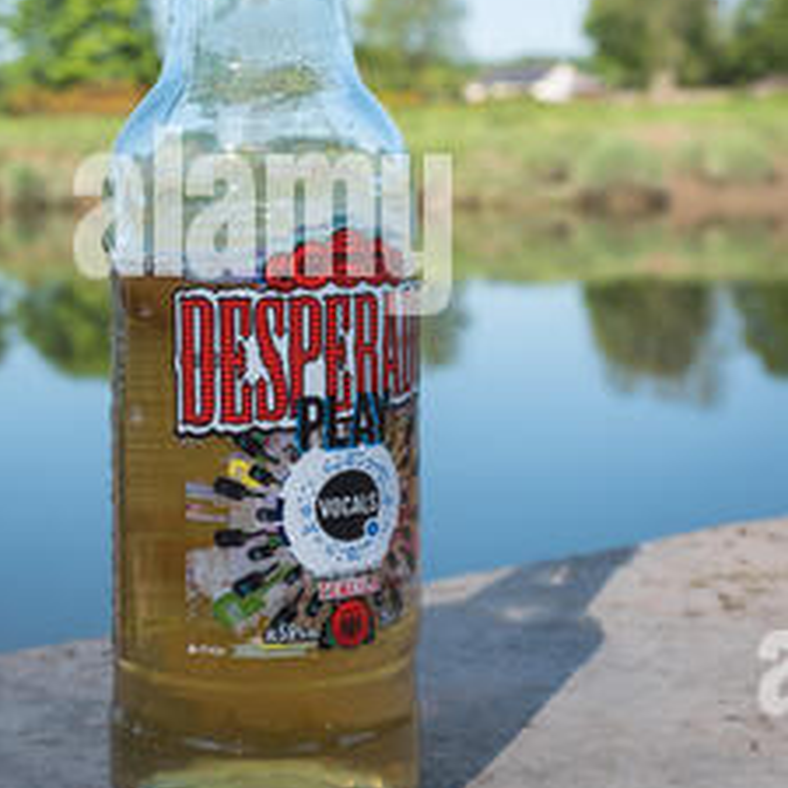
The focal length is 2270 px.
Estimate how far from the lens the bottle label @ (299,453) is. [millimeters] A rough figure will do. 432
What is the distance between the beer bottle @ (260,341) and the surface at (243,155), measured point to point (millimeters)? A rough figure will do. 42
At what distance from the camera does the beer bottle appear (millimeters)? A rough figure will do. 433
